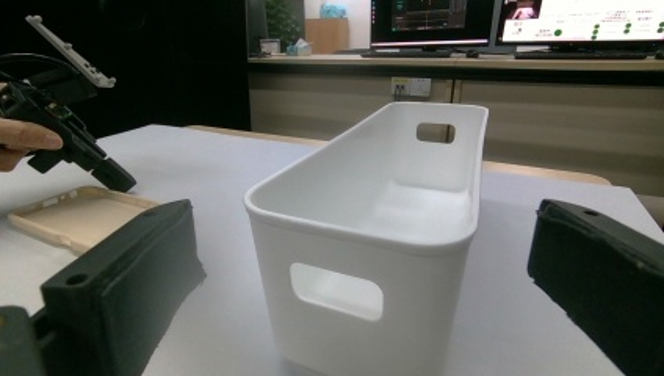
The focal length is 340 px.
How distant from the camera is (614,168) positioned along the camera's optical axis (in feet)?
4.310

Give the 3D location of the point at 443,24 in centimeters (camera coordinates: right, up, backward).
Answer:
(55.1, 79.7, -165.7)

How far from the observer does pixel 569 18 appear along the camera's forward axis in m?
1.416

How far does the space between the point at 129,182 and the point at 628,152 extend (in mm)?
1623

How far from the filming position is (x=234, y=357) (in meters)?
0.189

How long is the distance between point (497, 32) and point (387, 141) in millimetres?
1547

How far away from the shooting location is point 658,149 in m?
1.234

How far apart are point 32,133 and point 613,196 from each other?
56.8 cm

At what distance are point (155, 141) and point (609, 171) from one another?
5.180 feet

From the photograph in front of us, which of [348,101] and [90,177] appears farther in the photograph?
[348,101]

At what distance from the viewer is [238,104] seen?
4.936 ft

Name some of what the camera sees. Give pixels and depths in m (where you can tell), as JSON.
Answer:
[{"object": "bin", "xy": [376, 227]}, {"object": "case", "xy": [74, 215], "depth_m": 0.349}]

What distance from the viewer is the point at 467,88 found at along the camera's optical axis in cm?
142.3

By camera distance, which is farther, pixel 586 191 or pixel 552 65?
pixel 552 65

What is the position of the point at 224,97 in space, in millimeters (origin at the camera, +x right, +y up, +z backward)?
(-478, 400, -1522)

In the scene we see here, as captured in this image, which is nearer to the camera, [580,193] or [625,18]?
[580,193]

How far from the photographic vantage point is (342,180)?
0.261 m

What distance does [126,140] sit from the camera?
2.011 feet
